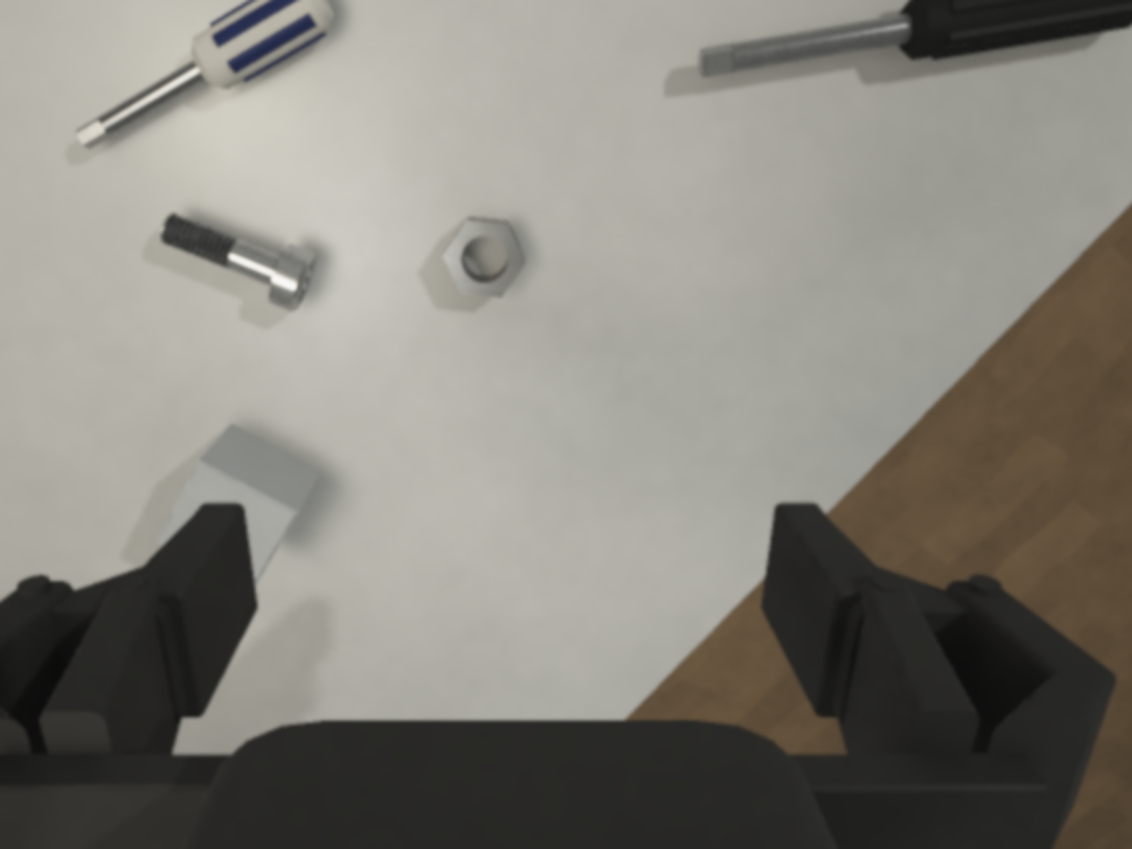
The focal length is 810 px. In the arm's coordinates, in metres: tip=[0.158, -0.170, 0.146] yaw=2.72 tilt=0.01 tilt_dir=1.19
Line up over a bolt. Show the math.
Bolt: pixel (246, 259)
Going straight down, the gripper lands at: (509, 339)
Gap right in the picture ≈ -0.092 m
Gap up in the picture ≈ 0.034 m
Picture right, in the arm's axes = (cos(yaw), sin(yaw)) = (cos(2.72), sin(2.72)) = (-0.912, 0.409)
Picture up, in the arm's axes = (-sin(yaw), cos(yaw)) = (-0.409, -0.912)
Move = gap right * picture right + gap up * picture up = -0.092 * (-0.912, 0.409) + 0.034 * (-0.409, -0.912) = (0.070, -0.069) m
New position = tip + move = (0.158, -0.170) + (0.070, -0.069) = (0.228, -0.239) m
Length of the move = sqrt(0.070^2 + (-0.069)^2) = 0.098 m
Lined up to begin with (within 0.02 m)? 0.098 >= 0.02, so no
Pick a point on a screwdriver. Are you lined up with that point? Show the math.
Screwdriver: pixel (229, 50)
Going straight down, the gripper lands at: (509, 339)
Gap right in the picture ≈ -0.088 m
Gap up in the picture ≈ 0.100 m
Picture right, in the arm's axes = (cos(yaw), sin(yaw)) = (cos(2.72), sin(2.72)) = (-0.912, 0.409)
Picture up, in the arm's axes = (-sin(yaw), cos(yaw)) = (-0.409, -0.912)
Move = gap right * picture right + gap up * picture up = -0.088 * (-0.912, 0.409) + 0.100 * (-0.409, -0.912) = (0.039, -0.127) m
New position = tip + move = (0.158, -0.170) + (0.039, -0.127) = (0.197, -0.297) m
Length of the move = sqrt(0.039^2 + (-0.127)^2) = 0.133 m
Lined up (within 0.02 m)? 0.133 >= 0.02, so no
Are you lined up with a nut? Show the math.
Nut: pixel (479, 281)
Going straight down, the gripper lands at: (509, 339)
Gap right in the picture ≈ -0.010 m
Gap up in the picture ≈ 0.025 m
Picture right, in the arm's axes = (cos(yaw), sin(yaw)) = (cos(2.72), sin(2.72)) = (-0.912, 0.409)
Picture up, in the arm's axes = (-sin(yaw), cos(yaw)) = (-0.409, -0.912)
Move = gap right * picture right + gap up * picture up = -0.010 * (-0.912, 0.409) + 0.025 * (-0.409, -0.912) = (-0.001, -0.027) m
New position = tip + move = (0.158, -0.170) + (-0.001, -0.027) = (0.157, -0.197) m
Length of the move = sqrt((-0.001)^2 + (-0.027)^2) = 0.027 m
Lined up (within 0.02 m)? 0.027 >= 0.02, so no
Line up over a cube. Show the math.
Cube: pixel (250, 483)
Going straight down, the gripper lands at: (509, 339)
Gap right in the picture ≈ -0.094 m
Gap up in the picture ≈ -0.043 m
Picture right, in the arm's axes = (cos(yaw), sin(yaw)) = (cos(2.72), sin(2.72)) = (-0.912, 0.409)
Picture up, in the arm's axes = (-sin(yaw), cos(yaw)) = (-0.409, -0.912)
Move = gap right * picture right + gap up * picture up = -0.094 * (-0.912, 0.409) + (-0.043) * (-0.409, -0.912) = (0.103, 0.001) m
New position = tip + move = (0.158, -0.170) + (0.103, 0.001) = (0.261, -0.169) m
Length of the move = sqrt(0.103^2 + 0.001^2) = 0.103 m
Lined up to begin with (within 0.02 m)? 0.103 >= 0.02, so no
